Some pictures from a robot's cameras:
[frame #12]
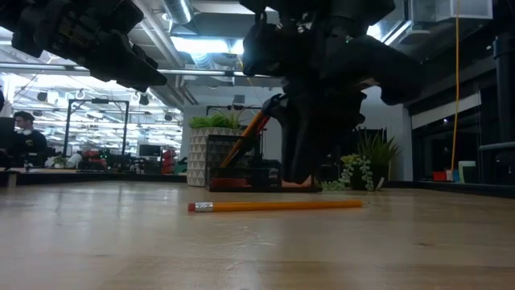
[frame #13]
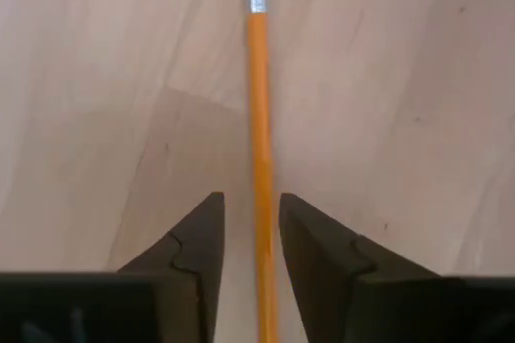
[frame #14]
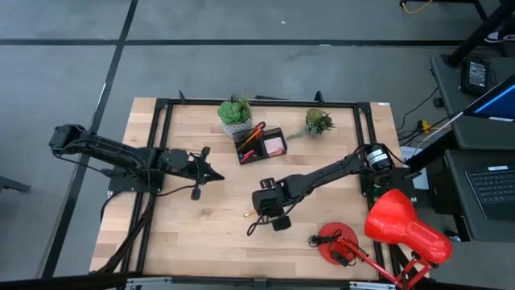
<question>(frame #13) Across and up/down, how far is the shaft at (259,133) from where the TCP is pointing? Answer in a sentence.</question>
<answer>Go 0.5 cm right and 2.1 cm up.</answer>
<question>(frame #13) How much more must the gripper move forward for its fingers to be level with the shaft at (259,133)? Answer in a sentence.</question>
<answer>That'd be 3.1 cm.</answer>
